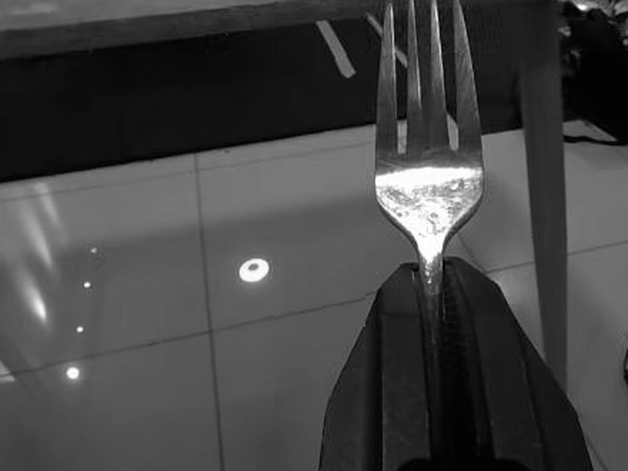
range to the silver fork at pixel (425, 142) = 5 inches
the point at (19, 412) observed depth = 40 inches
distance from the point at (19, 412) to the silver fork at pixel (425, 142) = 42 inches
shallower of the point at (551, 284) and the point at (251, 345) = the point at (551, 284)
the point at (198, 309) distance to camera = 46 inches
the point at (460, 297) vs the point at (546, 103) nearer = the point at (460, 297)
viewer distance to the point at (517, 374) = 3 inches
